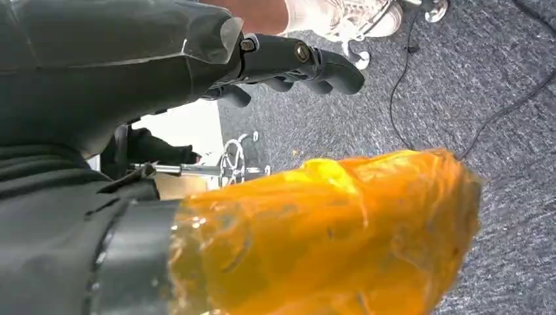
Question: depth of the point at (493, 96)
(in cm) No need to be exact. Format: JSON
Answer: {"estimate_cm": 47}

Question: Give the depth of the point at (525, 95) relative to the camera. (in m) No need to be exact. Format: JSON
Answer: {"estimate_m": 0.44}

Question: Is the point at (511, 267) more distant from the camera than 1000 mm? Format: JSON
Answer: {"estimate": false}

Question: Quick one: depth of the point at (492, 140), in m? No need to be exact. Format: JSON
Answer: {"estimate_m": 0.47}

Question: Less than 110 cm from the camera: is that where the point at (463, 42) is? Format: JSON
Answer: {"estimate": true}

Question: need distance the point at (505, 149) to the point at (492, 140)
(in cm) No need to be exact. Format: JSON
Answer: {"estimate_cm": 2}

